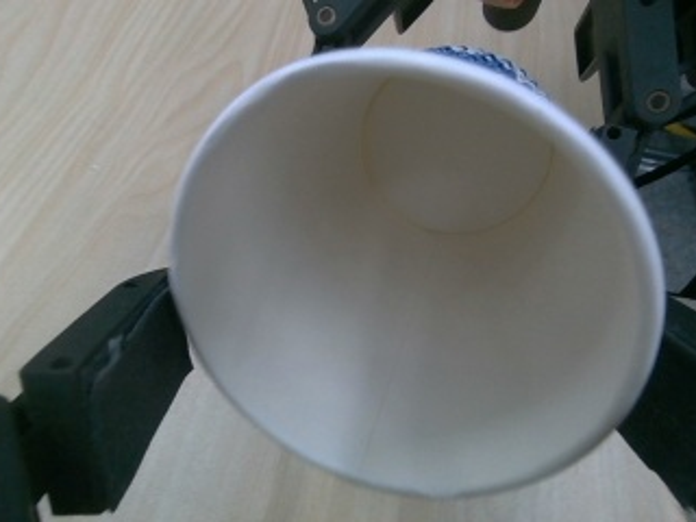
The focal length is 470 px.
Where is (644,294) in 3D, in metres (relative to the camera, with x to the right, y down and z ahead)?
(0.039, 0.004, 0.063)

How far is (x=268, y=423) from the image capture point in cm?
8.8

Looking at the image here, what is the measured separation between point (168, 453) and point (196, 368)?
0.032 meters

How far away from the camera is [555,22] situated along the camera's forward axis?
36.7 cm

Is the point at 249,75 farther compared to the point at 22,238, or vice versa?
the point at 249,75

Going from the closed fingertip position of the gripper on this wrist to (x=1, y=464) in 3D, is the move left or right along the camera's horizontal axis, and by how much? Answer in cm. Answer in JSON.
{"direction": "left", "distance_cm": 4.4}

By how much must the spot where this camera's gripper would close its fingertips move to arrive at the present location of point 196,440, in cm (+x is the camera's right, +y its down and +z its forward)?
(-6.0, 5.8, 5.6)

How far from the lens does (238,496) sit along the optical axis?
0.162 metres

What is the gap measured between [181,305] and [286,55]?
258 mm

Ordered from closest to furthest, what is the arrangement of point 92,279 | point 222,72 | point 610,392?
point 610,392
point 92,279
point 222,72

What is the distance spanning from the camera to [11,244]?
0.203 metres

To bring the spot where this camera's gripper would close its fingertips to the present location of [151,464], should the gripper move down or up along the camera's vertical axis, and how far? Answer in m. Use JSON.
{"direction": "down", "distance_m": 0.064}

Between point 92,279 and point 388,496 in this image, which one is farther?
point 92,279

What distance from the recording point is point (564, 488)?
0.177 meters

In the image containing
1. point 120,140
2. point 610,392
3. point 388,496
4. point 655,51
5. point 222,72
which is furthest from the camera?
point 222,72

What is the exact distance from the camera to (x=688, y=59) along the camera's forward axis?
116 mm

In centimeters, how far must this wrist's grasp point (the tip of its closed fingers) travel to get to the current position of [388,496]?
9.4

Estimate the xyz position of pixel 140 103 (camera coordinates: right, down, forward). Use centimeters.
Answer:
(-11.7, -8.9, 26.0)

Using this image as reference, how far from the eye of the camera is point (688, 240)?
104.0cm

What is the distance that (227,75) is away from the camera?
0.283m

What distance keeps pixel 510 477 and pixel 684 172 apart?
1.346 meters

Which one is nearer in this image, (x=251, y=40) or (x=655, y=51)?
(x=655, y=51)

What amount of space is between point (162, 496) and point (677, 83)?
19.2cm

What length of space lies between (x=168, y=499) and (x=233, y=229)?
0.393ft

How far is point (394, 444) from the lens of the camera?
0.089 meters

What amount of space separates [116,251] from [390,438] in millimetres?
167

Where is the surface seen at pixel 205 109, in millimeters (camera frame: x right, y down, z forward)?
(-81, -86, 264)
